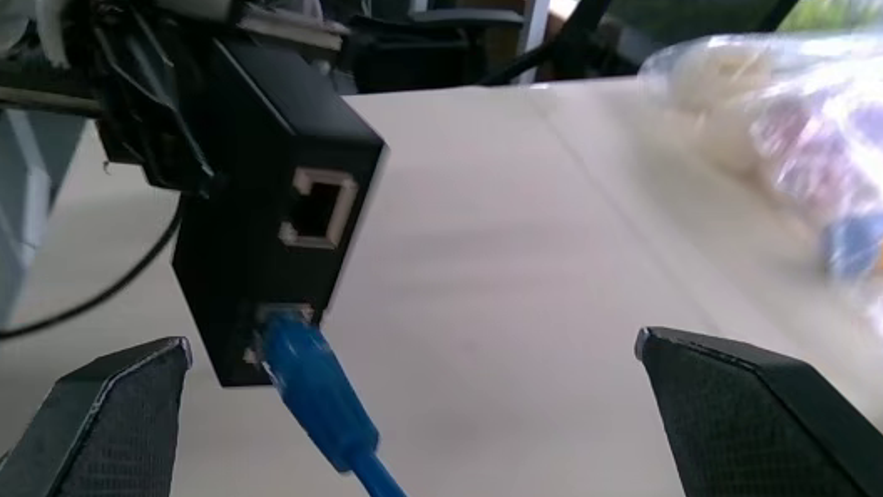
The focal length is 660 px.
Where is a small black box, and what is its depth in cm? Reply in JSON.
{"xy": [263, 243], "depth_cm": 13.3}
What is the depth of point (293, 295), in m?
0.14
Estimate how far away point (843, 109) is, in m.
0.42
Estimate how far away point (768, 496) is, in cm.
7.1
